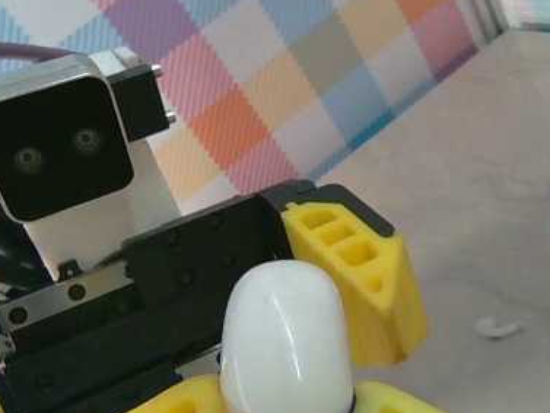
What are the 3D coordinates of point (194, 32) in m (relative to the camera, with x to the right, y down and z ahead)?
(-0.104, -0.225, 0.741)

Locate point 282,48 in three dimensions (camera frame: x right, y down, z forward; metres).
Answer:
(0.010, -0.217, 0.787)

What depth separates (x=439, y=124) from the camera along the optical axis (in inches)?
29.00

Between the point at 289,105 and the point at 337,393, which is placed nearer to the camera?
the point at 337,393

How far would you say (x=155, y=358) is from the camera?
0.656ft

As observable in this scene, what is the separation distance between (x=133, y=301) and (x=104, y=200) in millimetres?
37

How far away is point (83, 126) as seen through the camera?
17.4cm

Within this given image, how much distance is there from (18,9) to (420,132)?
1.692 ft

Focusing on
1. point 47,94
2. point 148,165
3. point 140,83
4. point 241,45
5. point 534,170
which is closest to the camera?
point 47,94

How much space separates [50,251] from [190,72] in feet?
1.930

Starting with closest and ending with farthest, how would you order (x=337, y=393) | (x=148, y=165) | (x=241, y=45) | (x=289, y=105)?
(x=337, y=393), (x=148, y=165), (x=241, y=45), (x=289, y=105)

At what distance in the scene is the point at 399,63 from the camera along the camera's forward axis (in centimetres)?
85.7

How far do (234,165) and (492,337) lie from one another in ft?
1.508

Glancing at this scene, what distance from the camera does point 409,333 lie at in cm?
14.8

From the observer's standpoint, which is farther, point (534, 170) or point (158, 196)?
point (534, 170)

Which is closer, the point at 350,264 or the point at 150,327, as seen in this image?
the point at 350,264

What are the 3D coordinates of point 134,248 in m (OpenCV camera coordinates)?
(-0.046, 0.014, 0.188)

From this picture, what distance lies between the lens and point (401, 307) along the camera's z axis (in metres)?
0.148

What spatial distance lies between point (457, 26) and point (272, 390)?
89.2cm

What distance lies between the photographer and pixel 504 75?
2.430 feet

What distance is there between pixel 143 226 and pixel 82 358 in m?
0.051

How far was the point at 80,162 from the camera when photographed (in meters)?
0.179

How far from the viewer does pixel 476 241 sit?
1.783 feet
